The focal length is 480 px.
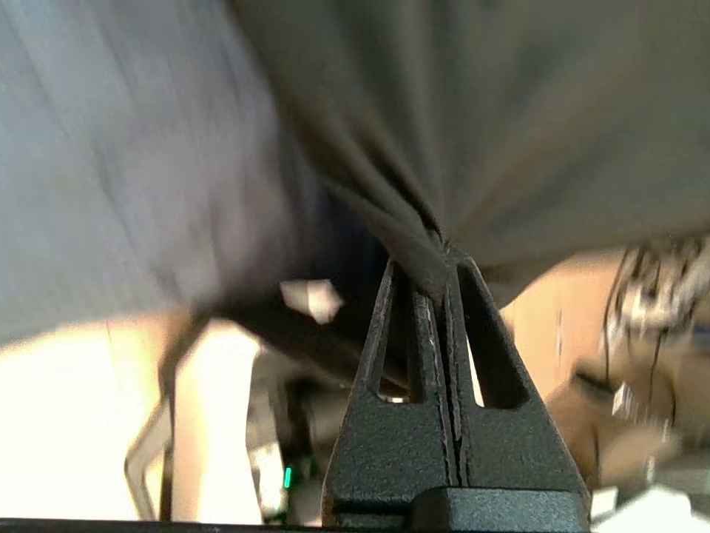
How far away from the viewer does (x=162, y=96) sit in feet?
0.564

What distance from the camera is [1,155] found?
0.163 m

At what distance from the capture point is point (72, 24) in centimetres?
15.3

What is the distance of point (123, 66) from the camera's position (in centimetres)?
16.3

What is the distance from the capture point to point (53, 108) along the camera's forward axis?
161 millimetres

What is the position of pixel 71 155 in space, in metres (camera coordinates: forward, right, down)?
(0.172, -0.097, -0.038)

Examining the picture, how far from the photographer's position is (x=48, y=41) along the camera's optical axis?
0.152m

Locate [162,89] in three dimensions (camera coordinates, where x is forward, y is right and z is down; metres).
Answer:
(0.171, -0.066, -0.061)

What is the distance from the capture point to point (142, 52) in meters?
0.165

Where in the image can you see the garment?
(541, 133)

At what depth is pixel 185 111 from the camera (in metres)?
0.179
